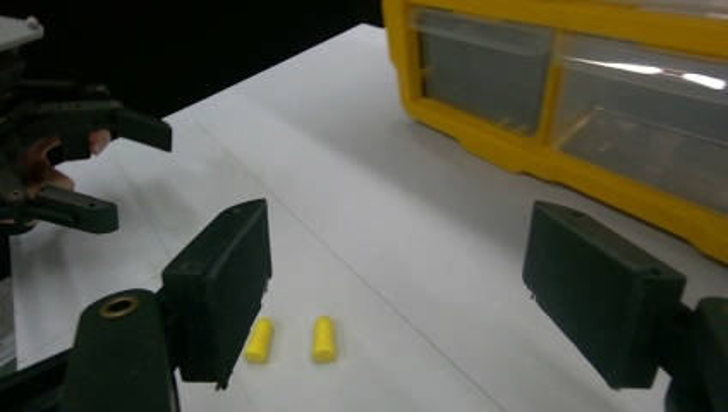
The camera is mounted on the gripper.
quick check: the earplugs located at (x=261, y=342) or the point at (x=100, y=88) closer to cam?
Answer: earplugs located at (x=261, y=342)
quick check: the point at (x=591, y=189) or the point at (x=148, y=117) closer to cam?
Answer: point at (x=591, y=189)
quick check: the point at (x=517, y=165) or the point at (x=639, y=84) closer to cam?
Answer: point at (x=639, y=84)
What's the distance from my viewpoint to the point at (x=404, y=284), in inches? No need to be exact.
Answer: 9
What's the distance to the point at (x=576, y=96) from the camera position, in inches? No need to be exact.
Answer: 9
What's the as-the-crow-flies distance from the point at (x=591, y=189) to the earplugs located at (x=261, y=342), in inches? No need to be exact.
Answer: 9
I want to know how far the point at (x=148, y=117) is from the point at (x=517, y=165). I need it in inches. No need to be exact.
Answer: 11
How far does the point at (x=576, y=96) sit from the point at (x=100, y=88), in inches? No need to be exact.
Answer: 13
